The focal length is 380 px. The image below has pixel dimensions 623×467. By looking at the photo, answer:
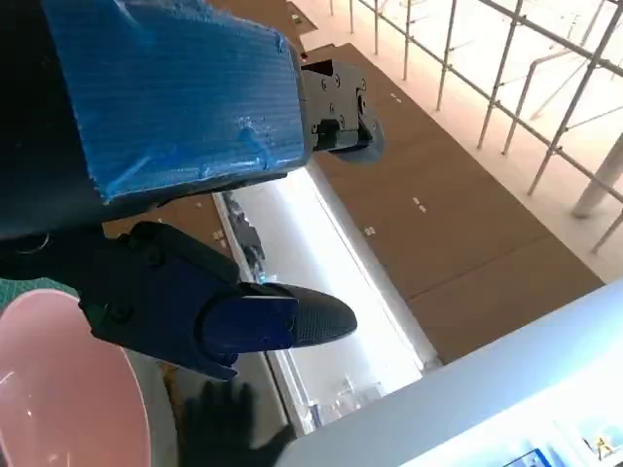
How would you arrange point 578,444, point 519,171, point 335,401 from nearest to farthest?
point 578,444 → point 335,401 → point 519,171

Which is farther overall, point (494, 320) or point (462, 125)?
point (462, 125)

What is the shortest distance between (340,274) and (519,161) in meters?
1.577

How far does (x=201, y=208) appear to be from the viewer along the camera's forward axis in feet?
7.218

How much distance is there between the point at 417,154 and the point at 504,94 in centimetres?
101.6

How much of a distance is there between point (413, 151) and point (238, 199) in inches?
45.16

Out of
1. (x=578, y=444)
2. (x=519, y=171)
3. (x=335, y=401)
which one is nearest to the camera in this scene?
(x=578, y=444)

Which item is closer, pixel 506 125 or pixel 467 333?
pixel 467 333

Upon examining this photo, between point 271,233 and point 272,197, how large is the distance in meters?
0.275

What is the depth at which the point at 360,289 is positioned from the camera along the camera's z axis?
1.979 metres

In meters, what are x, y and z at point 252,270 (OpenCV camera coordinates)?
(-0.317, 0.193, 2.107)

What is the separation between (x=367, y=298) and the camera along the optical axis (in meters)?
1.943

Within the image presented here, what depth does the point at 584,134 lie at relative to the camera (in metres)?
2.411

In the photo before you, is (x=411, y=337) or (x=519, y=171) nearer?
(x=411, y=337)

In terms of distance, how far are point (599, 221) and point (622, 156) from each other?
0.407 m

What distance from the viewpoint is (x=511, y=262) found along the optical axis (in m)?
1.864

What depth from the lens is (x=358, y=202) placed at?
7.250 feet

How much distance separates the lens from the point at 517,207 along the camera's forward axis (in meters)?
2.028

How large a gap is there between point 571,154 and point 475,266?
1.268 metres

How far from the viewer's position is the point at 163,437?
1.239 metres

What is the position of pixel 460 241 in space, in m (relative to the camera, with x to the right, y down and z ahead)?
(0.777, 0.030, 1.965)

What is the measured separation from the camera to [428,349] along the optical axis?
1.739 metres

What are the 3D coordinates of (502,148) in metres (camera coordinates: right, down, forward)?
(1.369, -0.623, 2.698)
